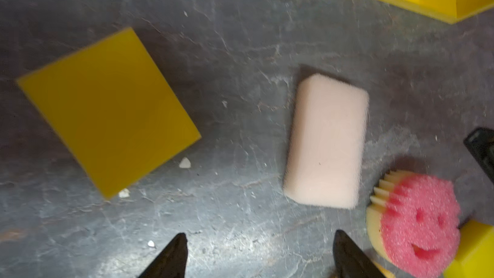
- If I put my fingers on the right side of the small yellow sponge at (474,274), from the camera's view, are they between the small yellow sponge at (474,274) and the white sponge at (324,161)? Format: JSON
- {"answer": "no"}
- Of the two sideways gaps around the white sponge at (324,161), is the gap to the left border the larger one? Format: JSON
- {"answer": "yes"}
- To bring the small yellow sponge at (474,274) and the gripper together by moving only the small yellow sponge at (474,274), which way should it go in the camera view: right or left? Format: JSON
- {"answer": "left"}
